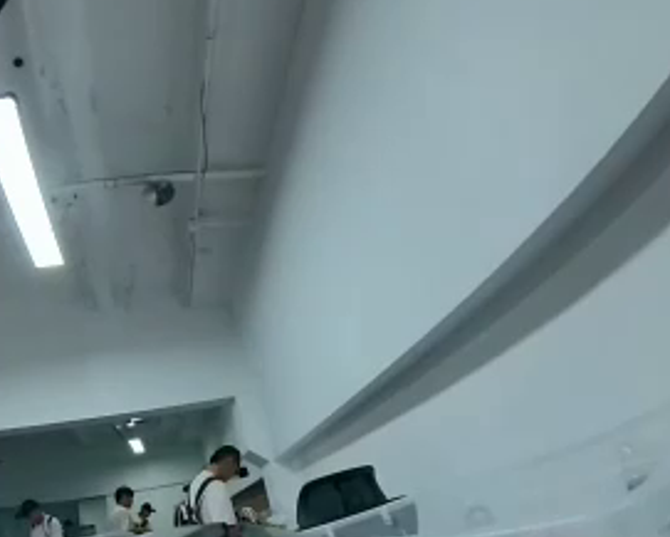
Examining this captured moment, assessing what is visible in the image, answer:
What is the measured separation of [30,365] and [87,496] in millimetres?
2007

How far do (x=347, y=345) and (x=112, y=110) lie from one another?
1960 millimetres

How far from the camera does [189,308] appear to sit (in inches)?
139.31

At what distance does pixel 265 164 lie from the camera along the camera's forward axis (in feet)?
8.257

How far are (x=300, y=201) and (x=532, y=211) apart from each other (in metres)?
1.377

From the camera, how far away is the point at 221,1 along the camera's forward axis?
5.427 ft

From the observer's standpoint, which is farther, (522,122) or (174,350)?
(174,350)

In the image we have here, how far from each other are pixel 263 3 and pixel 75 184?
148.4cm

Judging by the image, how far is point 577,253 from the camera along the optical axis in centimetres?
97.4

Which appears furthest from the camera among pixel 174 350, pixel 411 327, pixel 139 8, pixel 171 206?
pixel 174 350

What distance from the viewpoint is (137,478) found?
3.615 meters

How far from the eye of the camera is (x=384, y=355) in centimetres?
151.1

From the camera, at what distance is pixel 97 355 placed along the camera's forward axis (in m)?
2.908

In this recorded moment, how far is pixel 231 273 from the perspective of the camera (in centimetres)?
335.6

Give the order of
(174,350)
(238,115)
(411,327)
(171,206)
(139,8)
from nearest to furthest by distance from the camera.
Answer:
(411,327), (139,8), (238,115), (171,206), (174,350)

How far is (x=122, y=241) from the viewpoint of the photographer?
2776 millimetres

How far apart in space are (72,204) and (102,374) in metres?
1.599

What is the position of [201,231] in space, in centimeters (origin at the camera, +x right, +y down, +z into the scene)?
(-101.4, -31.3, 279.2)

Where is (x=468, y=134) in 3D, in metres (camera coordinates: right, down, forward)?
(0.385, -0.381, 1.089)

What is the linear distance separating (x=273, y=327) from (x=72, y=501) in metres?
3.527

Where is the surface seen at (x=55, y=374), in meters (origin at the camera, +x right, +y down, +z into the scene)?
(-2.489, 0.892, 2.643)

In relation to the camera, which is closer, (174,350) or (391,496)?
(391,496)

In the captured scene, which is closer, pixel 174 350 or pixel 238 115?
pixel 238 115
